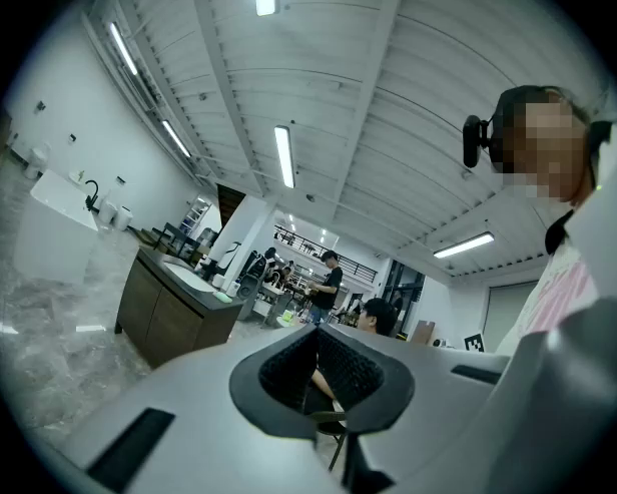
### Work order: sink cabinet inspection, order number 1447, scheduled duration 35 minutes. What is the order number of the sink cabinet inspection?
The order number of the sink cabinet inspection is 1447.

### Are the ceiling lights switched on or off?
Switched on

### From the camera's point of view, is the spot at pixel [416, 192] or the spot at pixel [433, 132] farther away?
the spot at pixel [416, 192]

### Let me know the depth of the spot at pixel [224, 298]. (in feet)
2.9 feet

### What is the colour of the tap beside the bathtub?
Black

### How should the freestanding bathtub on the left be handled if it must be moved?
It should be lifted by several people with its rim and surface protected from knocks and scratches.

